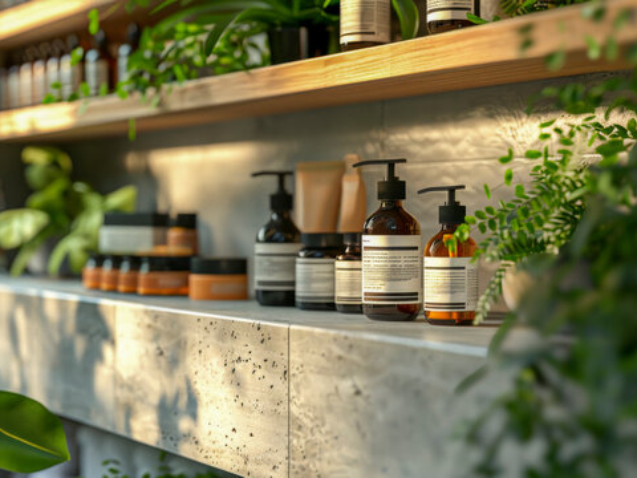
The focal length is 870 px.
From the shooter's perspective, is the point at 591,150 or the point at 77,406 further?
the point at 77,406

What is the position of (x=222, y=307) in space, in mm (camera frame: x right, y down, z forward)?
(-150, 107, 1366)

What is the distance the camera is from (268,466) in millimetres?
1141

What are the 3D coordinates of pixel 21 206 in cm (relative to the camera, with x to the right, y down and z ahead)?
(-81, -9, 238)

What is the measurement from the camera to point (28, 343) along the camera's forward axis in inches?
67.0

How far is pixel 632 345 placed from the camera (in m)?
0.63

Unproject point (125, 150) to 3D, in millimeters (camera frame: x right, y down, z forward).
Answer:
(-469, -214, 2121)

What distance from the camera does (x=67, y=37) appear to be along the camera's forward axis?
214 centimetres

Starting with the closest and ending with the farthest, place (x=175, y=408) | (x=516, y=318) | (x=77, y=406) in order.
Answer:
(x=516, y=318)
(x=175, y=408)
(x=77, y=406)

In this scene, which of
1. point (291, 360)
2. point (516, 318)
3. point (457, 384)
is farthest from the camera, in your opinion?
point (291, 360)

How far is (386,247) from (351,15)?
0.34 meters

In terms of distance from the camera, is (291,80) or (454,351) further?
(291,80)

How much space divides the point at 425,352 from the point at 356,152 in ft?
2.05

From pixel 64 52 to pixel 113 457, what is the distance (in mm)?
972

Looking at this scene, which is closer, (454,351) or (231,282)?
(454,351)

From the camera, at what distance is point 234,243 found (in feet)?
5.76

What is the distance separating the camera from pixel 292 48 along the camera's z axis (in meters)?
1.38

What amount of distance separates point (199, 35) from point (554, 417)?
1.06m

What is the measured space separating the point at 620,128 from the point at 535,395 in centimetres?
42

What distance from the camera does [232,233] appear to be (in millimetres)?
1760

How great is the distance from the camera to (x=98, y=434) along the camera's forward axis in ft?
6.27

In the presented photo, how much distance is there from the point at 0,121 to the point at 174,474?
1005 mm

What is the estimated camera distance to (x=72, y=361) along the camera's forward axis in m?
1.57
